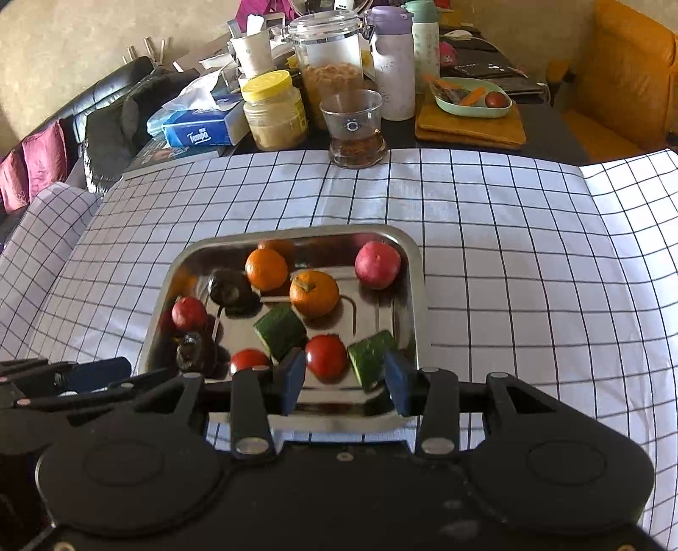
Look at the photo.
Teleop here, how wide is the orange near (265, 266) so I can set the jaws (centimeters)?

Approximately 3.9 cm.

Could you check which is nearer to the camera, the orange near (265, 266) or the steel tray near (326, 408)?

The steel tray.

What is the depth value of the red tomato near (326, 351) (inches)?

Approximately 9.4 in.

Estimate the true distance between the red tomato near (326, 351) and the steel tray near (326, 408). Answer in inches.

Approximately 1.9 in.

